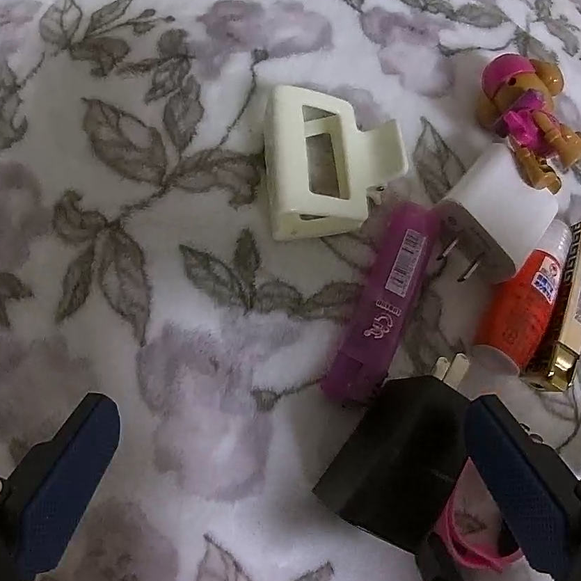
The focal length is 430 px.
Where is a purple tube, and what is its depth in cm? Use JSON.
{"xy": [369, 341], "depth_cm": 14.8}
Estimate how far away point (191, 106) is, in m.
0.172
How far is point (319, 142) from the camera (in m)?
0.175
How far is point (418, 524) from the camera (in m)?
0.107
